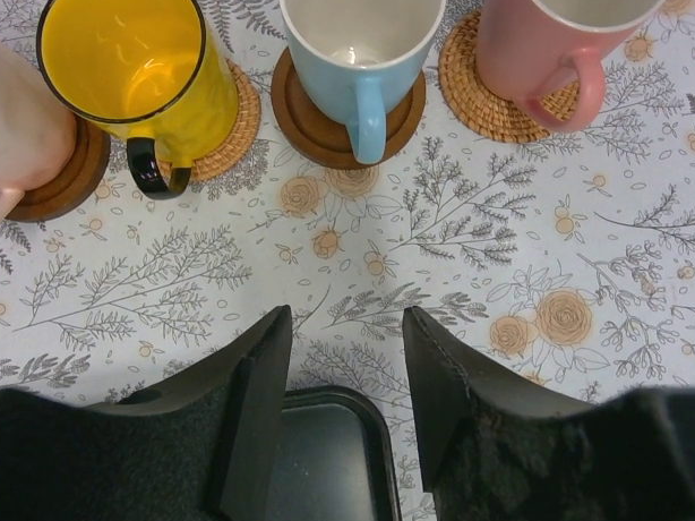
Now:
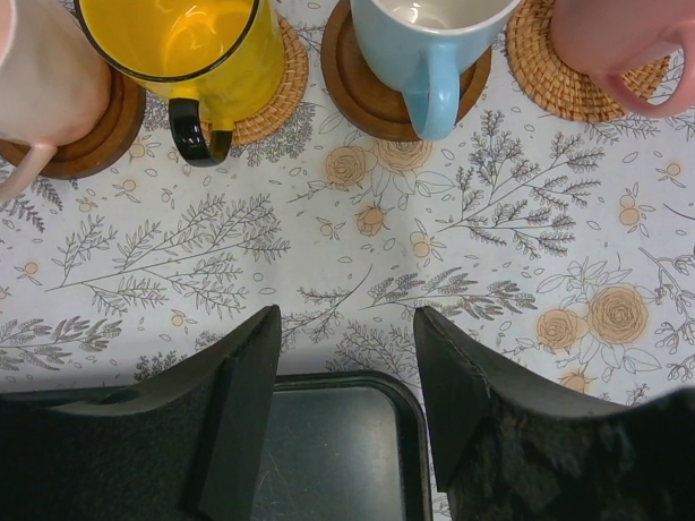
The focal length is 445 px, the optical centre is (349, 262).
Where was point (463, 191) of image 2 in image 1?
[411, 212]
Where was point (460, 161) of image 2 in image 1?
[405, 184]
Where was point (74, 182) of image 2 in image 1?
[41, 225]
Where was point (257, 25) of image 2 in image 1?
[205, 70]
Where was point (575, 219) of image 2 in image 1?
[516, 231]
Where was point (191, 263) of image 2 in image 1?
[157, 294]
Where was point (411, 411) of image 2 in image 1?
[376, 425]
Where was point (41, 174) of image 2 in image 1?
[9, 218]
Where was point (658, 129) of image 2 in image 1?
[581, 146]
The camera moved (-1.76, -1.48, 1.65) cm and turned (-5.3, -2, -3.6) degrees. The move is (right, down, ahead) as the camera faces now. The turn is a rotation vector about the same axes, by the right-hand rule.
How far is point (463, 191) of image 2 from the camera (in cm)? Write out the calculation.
Match in image 1: (411, 212)
Lens distortion: small
With the camera's turn undone = (411, 212) rotated by (5.3, 2, 3.6) degrees = (432, 174)
Disparity in x = 432 - 463 = -31 px
Pixels from centre = 432 - 349 = 83 px
Depth = (focal length * move right - pixels from centre * move ahead) / disparity = (445 * (-1.76) - 83 * 1.65) / (-31) = (-783.2 - 136.95) / (-31) = -920.15 / (-31) = 29.7 cm
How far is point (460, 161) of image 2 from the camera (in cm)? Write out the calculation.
Match in image 1: (405, 184)
Lens distortion: small
With the camera's turn undone = (405, 184) rotated by (5.3, 2, 3.6) degrees = (428, 145)
Disparity in x = 428 - 460 = -32 px
Pixels from centre = 428 - 349 = 79 px
Depth = (focal length * move right - pixels from centre * move ahead) / disparity = (445 * (-1.76) - 79 * 1.65) / (-32) = (-783.2 - 130.35) / (-32) = -913.55 / (-32) = 28.5 cm
